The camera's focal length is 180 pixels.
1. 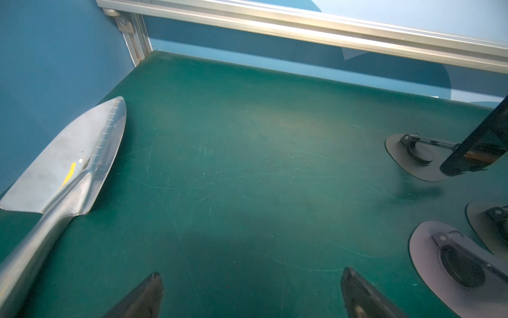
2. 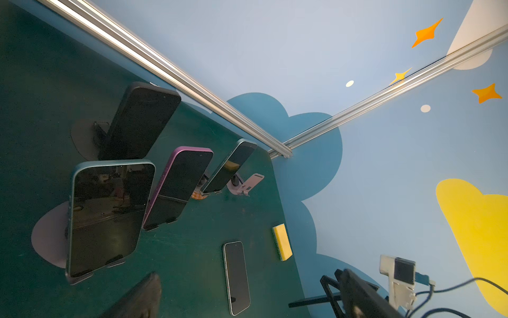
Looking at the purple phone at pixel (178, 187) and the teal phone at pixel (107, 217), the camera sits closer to the teal phone.
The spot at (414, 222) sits 578 millimeters from the camera.
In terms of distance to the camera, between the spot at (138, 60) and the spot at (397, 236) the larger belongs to the spot at (397, 236).
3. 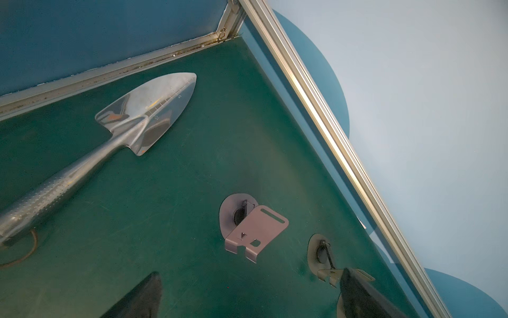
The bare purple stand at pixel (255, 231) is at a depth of 249 millimeters.
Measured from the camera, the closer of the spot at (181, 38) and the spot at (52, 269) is the spot at (52, 269).
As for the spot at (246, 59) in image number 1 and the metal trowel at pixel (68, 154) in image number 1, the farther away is the spot at (246, 59) in image number 1.
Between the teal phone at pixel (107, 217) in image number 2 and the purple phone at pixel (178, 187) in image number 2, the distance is 89 millimeters.
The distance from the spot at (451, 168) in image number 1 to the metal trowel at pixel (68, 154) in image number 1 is 399 millimeters.
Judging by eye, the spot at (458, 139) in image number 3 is 299 millimeters from the camera.
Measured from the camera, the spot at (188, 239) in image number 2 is 371 millimeters away.
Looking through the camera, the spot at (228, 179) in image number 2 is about 414 millimeters away.
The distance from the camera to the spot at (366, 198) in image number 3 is 402 millimeters.
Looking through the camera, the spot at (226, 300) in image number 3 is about 268 millimeters away.
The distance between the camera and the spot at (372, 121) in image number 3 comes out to 360 millimeters.
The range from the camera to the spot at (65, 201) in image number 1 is 156 millimeters.
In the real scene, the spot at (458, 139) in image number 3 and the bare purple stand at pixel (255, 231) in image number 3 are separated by 370 millimeters, point to point.
